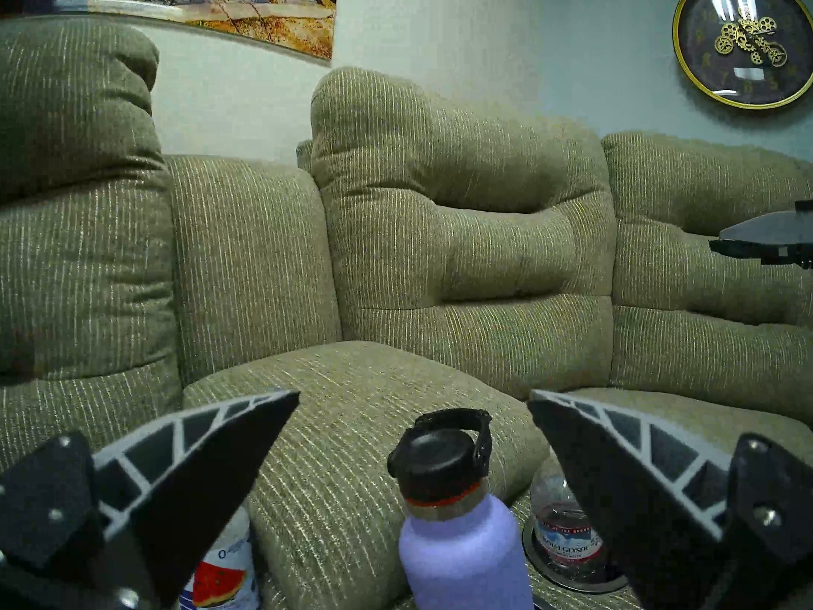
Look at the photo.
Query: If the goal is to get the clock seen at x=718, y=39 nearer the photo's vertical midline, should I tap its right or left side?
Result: right
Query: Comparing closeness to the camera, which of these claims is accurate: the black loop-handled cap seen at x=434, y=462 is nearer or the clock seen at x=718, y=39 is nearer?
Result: the black loop-handled cap is nearer
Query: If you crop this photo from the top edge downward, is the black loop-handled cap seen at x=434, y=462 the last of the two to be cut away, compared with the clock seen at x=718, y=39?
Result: yes
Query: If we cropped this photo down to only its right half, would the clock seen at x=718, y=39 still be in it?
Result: yes
